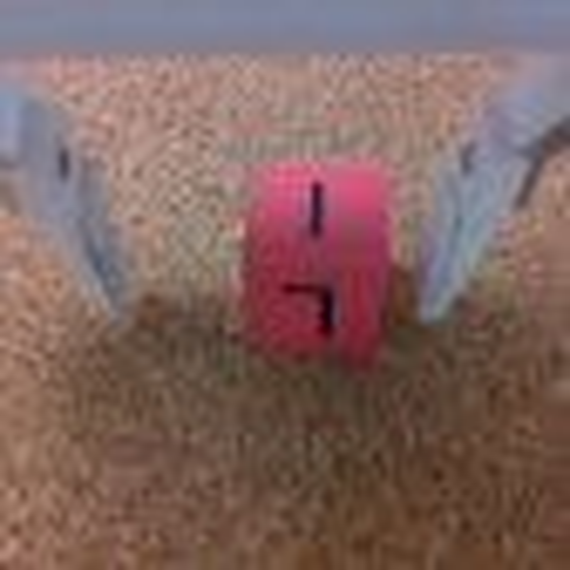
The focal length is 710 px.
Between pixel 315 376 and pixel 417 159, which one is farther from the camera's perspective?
pixel 417 159

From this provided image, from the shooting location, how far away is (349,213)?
17.5cm

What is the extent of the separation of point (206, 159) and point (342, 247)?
0.093m

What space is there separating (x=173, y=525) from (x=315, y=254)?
0.228 feet

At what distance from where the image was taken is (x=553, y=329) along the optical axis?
0.640 ft

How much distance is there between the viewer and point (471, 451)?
172 millimetres

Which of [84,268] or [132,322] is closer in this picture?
[84,268]

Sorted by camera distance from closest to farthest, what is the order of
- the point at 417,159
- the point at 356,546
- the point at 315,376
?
the point at 356,546 → the point at 315,376 → the point at 417,159

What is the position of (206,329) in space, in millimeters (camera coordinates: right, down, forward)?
(-23, 12, 197)

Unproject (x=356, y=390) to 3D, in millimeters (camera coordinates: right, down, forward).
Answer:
(17, 27, 183)

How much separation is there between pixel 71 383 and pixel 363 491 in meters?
0.079

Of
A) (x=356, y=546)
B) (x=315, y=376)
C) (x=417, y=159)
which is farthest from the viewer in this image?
(x=417, y=159)

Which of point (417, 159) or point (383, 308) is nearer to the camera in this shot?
point (383, 308)

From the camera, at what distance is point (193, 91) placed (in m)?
0.270

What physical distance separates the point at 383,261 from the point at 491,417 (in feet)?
0.161

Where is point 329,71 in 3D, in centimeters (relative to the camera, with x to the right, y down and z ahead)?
(1.4, -8.3, 27.8)

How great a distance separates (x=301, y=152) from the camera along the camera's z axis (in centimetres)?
24.6

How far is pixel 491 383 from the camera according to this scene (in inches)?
7.24

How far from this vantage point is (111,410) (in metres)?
0.180

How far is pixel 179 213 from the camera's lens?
0.227 metres

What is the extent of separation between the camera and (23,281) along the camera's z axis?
0.684ft

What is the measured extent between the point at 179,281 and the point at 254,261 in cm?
4.6
